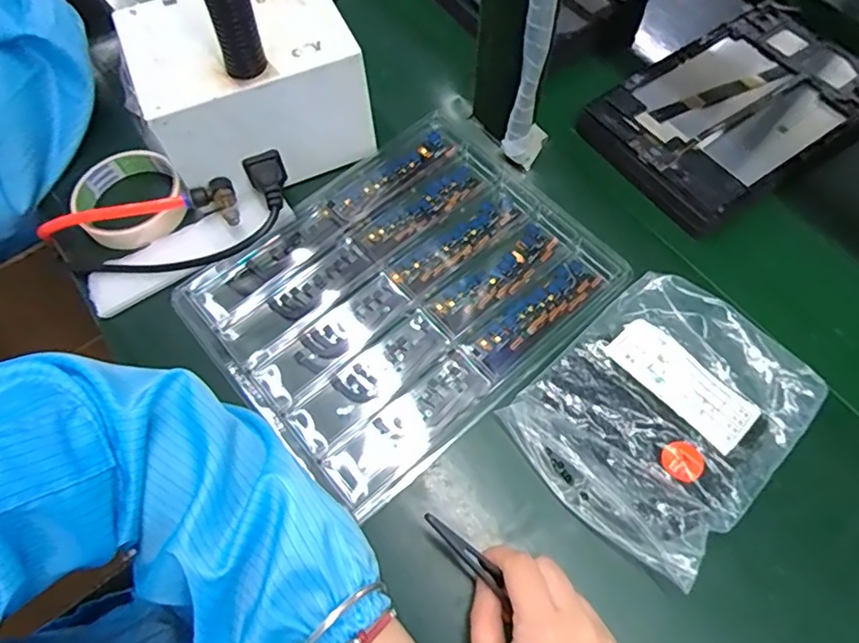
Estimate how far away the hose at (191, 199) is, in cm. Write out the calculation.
Endpoints: (40, 238), (234, 191)
Actual span ≈ 15.6 cm
Span in the image = sqrt((234 - 40)^2 + (238 - 191)^2) = 200 px
Focal length ≈ 560 px
Distance = focal length * actual span / span in the image = 560 * 15.6 / 200 = 43.7 cm
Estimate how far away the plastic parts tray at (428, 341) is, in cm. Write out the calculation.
Endpoints: (263, 416), (530, 181)
Actual span ≈ 26.5 cm
Span in the image = sqrt((530 - 263)^2 + (416 - 181)^2) = 356 px
Distance = focal length * actual span / span in the image = 560 * 26.5 / 356 = 41.7 cm
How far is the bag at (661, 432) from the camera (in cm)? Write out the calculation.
Endpoints: (562, 352), (757, 497)
Actual span ≈ 15.8 cm
Span in the image = sqrt((757 - 562)^2 + (497 - 352)^2) = 243 px
Distance = focal length * actual span / span in the image = 560 * 15.8 / 243 = 36.4 cm
